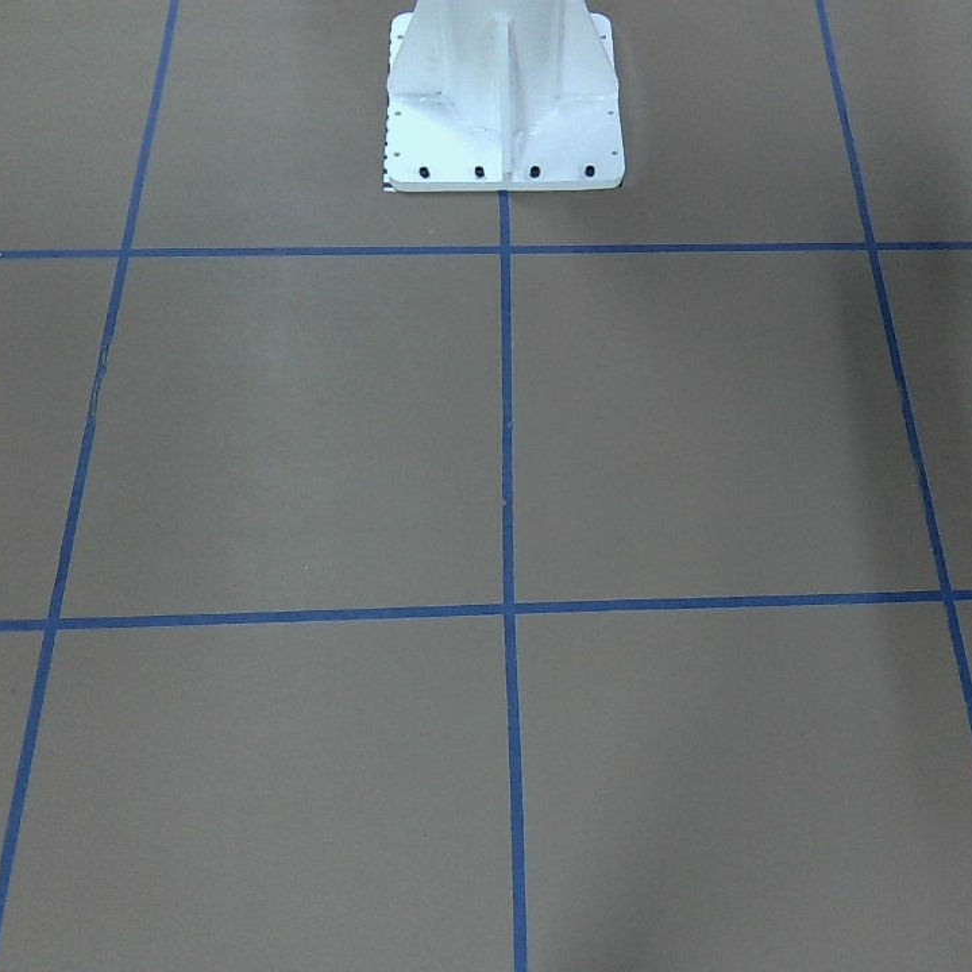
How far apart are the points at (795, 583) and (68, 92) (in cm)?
97.2
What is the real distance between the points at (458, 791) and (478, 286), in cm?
50.5
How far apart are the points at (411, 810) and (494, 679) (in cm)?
12.6
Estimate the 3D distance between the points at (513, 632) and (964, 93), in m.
0.855
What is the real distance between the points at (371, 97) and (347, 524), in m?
0.530
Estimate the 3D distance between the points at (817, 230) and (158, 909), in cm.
90.1
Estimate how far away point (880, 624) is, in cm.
84.7
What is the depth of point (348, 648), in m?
0.810
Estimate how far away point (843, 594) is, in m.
0.853
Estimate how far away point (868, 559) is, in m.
0.872
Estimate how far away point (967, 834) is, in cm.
76.8
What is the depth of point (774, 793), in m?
0.779
